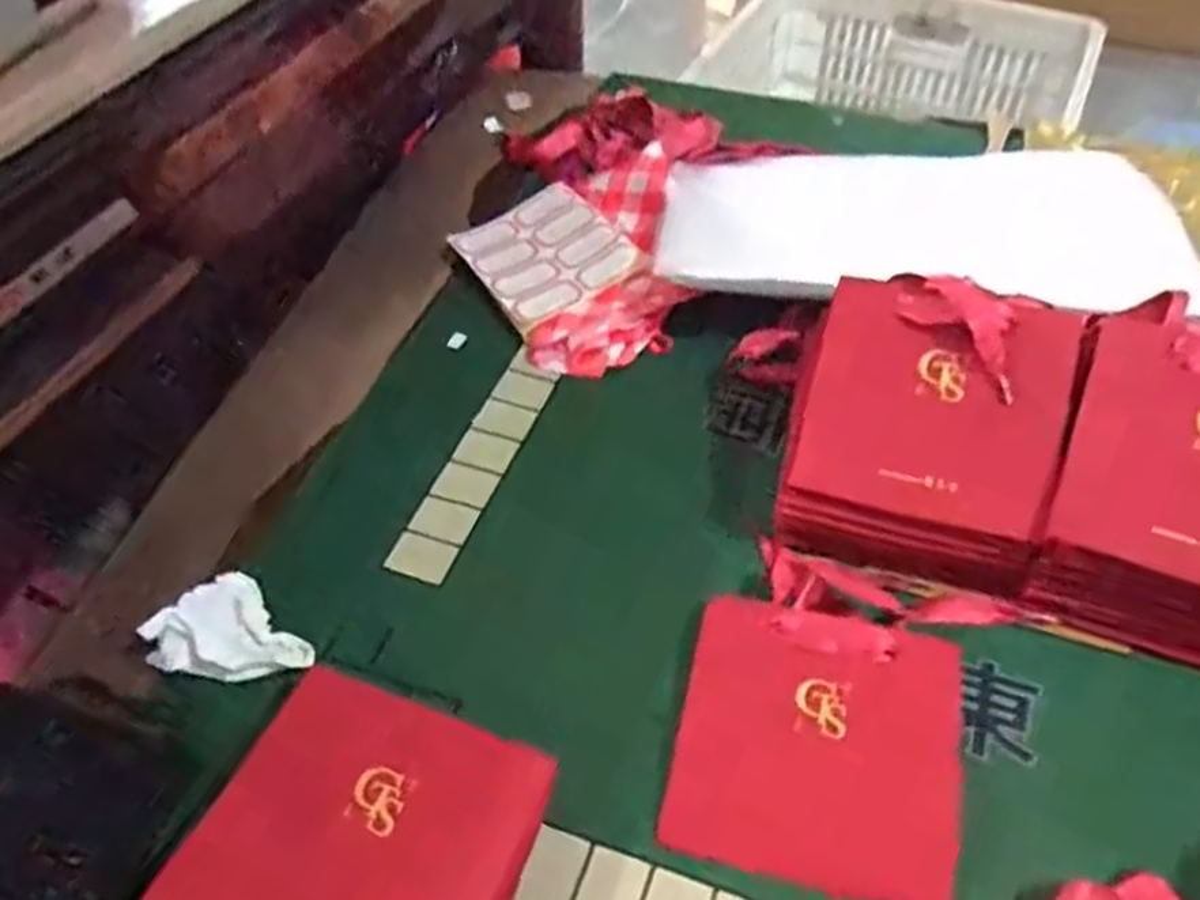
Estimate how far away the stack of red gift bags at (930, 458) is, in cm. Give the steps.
Edge pixels: (919, 279), (855, 562)
True size ≈ 17.1 cm
Size in pixels = sqrt((919 - 855)^2 + (562 - 279)^2) = 290 px
Focal length ≈ 990 px
Distance = focal length * true size / size in pixels = 990 * 17.1 / 290 = 58.4 cm
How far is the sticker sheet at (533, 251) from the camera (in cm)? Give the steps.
Edge pixels: (493, 298), (618, 226)
True size ≈ 11.2 cm
Size in pixels = sqrt((618 - 493)^2 + (298 - 226)^2) = 144 px
Distance = focal length * true size / size in pixels = 990 * 11.2 / 144 = 77.0 cm
